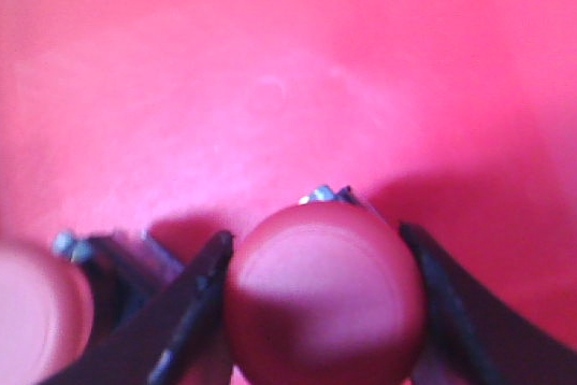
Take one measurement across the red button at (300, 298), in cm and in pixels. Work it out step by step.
Actual span ~ 3.3 cm
Edge pixels: (226, 298), (423, 298)
Span in the image = 423 - 226 = 197 px
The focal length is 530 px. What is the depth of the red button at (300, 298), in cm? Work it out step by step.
Distance = focal length * actual span / span in the image = 530 * 3.3 / 197 = 8.9 cm
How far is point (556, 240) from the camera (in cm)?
17.8
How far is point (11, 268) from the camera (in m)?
0.123
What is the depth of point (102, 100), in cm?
21.5
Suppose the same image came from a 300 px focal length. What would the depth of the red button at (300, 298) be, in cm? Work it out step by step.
Distance = focal length * actual span / span in the image = 300 * 3.3 / 197 = 5.0 cm
